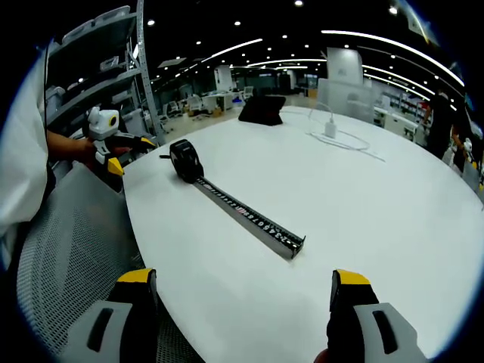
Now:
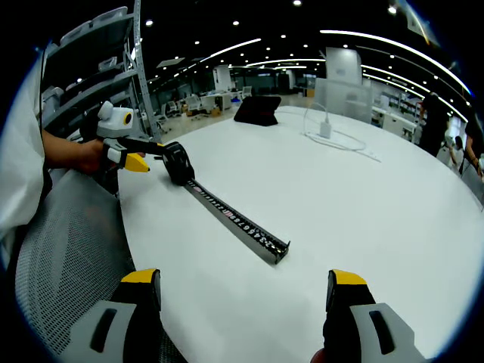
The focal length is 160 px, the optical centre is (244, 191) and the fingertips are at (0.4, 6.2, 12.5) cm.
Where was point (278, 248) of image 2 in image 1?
[294, 243]
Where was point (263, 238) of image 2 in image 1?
[278, 234]
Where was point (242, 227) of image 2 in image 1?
[256, 223]
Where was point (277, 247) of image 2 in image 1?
[293, 242]
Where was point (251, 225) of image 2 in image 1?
[265, 221]
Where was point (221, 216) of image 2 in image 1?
[233, 213]
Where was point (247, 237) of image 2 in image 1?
[262, 233]
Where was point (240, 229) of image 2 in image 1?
[255, 225]
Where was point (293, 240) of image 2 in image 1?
[307, 236]
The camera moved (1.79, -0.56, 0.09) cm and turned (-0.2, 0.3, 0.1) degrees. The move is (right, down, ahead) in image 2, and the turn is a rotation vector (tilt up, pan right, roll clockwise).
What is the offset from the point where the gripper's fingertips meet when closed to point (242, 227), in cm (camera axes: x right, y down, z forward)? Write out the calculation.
In image 1: (256, 223)
Lens distortion: small
Without the rotation = (256, 223) rotated by (0.2, -0.3, -0.1) degrees = (255, 222)
Disparity in x = 255 - 242 = 13 px
Pixels from centre = 255 - 244 = 11 px
Depth = (focal length * move right - pixels from centre * move ahead) / disparity = (160 * 1.79 - 11 * 0.09) / 13 = (286.4 - 0.99) / 13 = 285.41 / 13 = 22.0 cm
Right of the camera = (x - centre x) * depth / focal length = (242 - 244) * 22.0 / 160 = -0.3 cm
Down from the camera = (y - centre y) * depth / focal length = (227 - 191) * 22.0 / 160 = 5.0 cm
Offset = (right, down, depth) - fingertips = (-0.3, 5.0, 22.0) - (0.4, 6.2, 12.5) = (-0.7, -1.2, 9.5) cm
Is that point where the fingertips would close? no
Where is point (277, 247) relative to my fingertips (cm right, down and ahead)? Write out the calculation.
In image 1: (293, 242)
Lens distortion: too large to triangulate
Depth by eye: about 17.6 cm
Right of the camera: about 3.8 cm
Down from the camera: about 6.5 cm
Offset = (right, down, depth) - fingertips = (3.8, 6.5, 17.6) - (0.4, 6.2, 12.5) = (3.4, 0.3, 5.1) cm
Is that point where the fingertips would close? no
